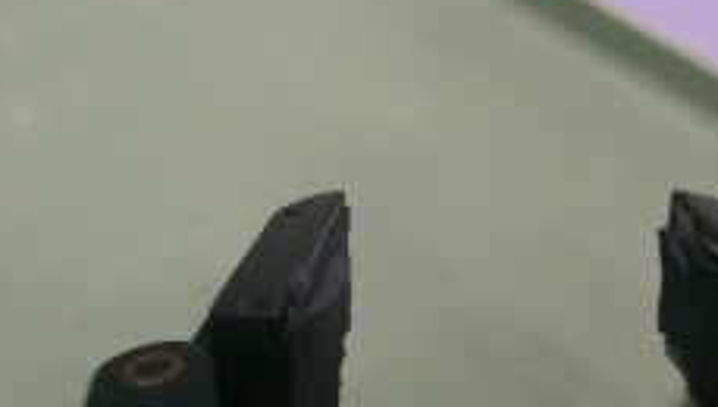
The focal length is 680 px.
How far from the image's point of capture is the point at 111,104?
0.189m

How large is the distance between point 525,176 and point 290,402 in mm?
108

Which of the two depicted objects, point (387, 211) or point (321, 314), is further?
point (387, 211)

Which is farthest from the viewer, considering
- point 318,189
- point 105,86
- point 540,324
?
point 105,86

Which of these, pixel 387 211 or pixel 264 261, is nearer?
pixel 264 261

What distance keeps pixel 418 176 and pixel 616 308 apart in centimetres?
5.7

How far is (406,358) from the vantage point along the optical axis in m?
0.153

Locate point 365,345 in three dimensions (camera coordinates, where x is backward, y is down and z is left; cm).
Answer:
(-15.6, 3.2, -0.2)

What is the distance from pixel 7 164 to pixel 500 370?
0.441 feet

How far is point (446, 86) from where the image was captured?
0.177 meters

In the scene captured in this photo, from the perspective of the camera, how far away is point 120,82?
19.1cm

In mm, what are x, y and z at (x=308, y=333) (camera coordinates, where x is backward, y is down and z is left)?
(-76, 14, 5)

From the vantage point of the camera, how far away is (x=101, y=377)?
70 mm

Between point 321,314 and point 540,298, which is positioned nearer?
point 321,314

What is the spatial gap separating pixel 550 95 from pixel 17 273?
138 mm

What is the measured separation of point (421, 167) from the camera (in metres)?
0.170

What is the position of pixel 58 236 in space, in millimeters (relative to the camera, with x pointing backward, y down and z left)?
(-177, 8, 72)

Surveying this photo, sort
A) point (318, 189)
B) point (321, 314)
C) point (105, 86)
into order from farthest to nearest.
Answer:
point (105, 86)
point (318, 189)
point (321, 314)

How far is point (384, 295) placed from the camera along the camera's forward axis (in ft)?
0.522

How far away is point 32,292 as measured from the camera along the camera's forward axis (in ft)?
0.566

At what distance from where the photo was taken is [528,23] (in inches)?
7.09

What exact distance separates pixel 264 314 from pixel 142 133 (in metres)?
0.125

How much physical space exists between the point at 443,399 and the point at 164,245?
3.01 inches
